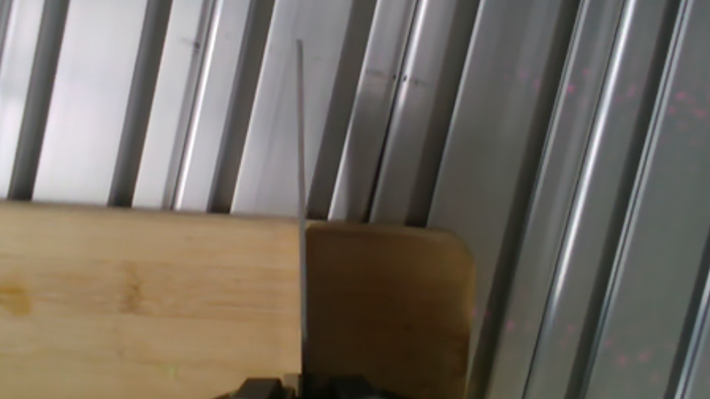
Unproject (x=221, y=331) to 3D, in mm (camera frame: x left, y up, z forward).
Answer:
(52, -52, 278)

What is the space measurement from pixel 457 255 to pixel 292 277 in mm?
65

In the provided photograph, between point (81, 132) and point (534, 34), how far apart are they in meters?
0.18

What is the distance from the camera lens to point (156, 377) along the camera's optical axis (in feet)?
0.91

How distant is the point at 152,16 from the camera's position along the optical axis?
0.28 meters

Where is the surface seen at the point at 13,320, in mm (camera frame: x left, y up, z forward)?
(132, -47, 273)

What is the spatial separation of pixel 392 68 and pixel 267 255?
8.9 centimetres

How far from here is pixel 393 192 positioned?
0.29 meters

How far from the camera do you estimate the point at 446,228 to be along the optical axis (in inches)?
11.42

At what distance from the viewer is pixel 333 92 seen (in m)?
0.28

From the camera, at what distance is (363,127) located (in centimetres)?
28.5

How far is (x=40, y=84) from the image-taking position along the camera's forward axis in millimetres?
279

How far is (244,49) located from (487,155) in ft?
0.34

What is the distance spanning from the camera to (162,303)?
10.84 inches

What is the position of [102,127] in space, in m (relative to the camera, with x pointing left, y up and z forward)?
(0.101, 0.029, 0.281)

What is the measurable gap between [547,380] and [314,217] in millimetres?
116

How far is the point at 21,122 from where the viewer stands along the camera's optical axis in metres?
0.28

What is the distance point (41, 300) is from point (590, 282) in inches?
8.53
